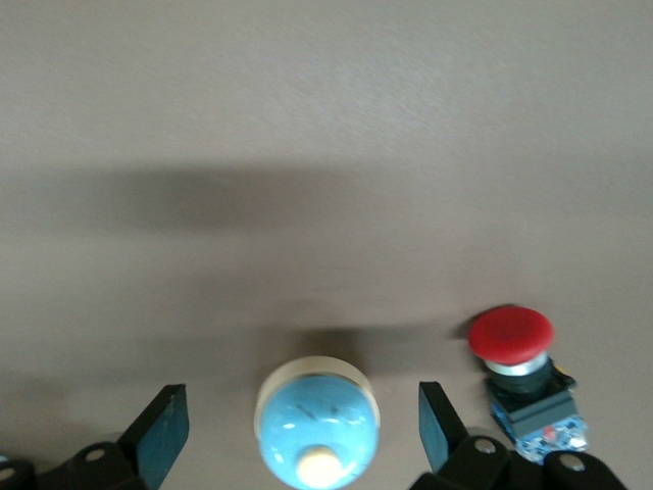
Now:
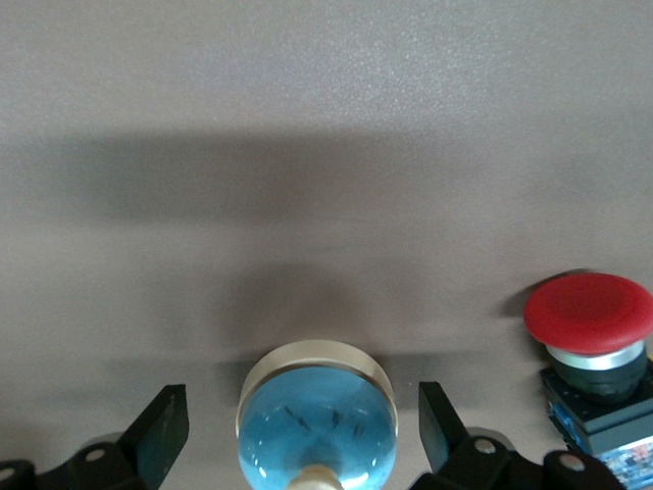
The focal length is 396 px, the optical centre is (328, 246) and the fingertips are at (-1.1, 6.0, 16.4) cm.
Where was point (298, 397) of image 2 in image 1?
[307, 398]
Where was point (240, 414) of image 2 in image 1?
[259, 411]
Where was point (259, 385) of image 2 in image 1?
[275, 389]
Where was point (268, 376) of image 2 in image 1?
[283, 382]
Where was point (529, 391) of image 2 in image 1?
[475, 395]
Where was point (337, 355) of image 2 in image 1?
[334, 368]
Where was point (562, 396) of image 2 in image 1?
[497, 397]
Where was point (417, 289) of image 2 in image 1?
[393, 318]
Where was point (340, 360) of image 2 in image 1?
[337, 371]
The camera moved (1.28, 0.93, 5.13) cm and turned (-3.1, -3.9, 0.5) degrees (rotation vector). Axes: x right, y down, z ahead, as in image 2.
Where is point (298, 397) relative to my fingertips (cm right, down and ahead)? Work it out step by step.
Match in image 1: (307, 398)
Lens distortion: small
With the camera's turn undone = (307, 398) rotated by (3.1, 3.9, -0.5) degrees = (335, 374)
Shift in x = 335 - 298 = 37 px
Pixels from centre = 335 - 328 = 7 px
Depth = (focal length · move right - pixels from centre · move ahead) / shift = (396 · 1.28 - 7 · 5.13) / 37 = (506.88 - 35.91) / 37 = 470.97 / 37 = 12.7 cm
Right of the camera = (x - centre x) · depth / focal length = (298 - 328) · 12.7 / 396 = -1.0 cm
Down from the camera = (y - centre y) · depth / focal length = (397 - 246) · 12.7 / 396 = 4.8 cm
Offset = (right, down, depth) - fingertips = (-1.0, 4.8, 12.7) - (-1.1, 6.0, 16.4) = (0.1, -1.2, -3.7) cm
Is that point where the fingertips would close? maybe
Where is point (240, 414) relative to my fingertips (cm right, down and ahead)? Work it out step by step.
Match in image 1: (259, 411)
Lens distortion: small
With the camera's turn undone = (259, 411) rotated by (3.1, 3.9, -0.5) degrees = (289, 385)
Shift in x = 289 - 240 = 49 px
Pixels from centre = 289 - 328 = -39 px
Depth = (focal length · move right - pixels from centre · move ahead) / shift = (396 · 1.28 - (-39) · 5.13) / 49 = (506.88 - (-200.07)) / 49 = 706.95 / 49 = 14.4 cm
Right of the camera = (x - centre x) · depth / focal length = (240 - 328) · 14.4 / 396 = -3.2 cm
Down from the camera = (y - centre y) · depth / focal length = (414 - 246) · 14.4 / 396 = 6.1 cm
Offset = (right, down, depth) - fingertips = (-3.2, 6.1, 14.4) - (-1.1, 6.0, 16.4) = (-2.1, 0.1, -2.0) cm
Is that point where the fingertips would close? maybe
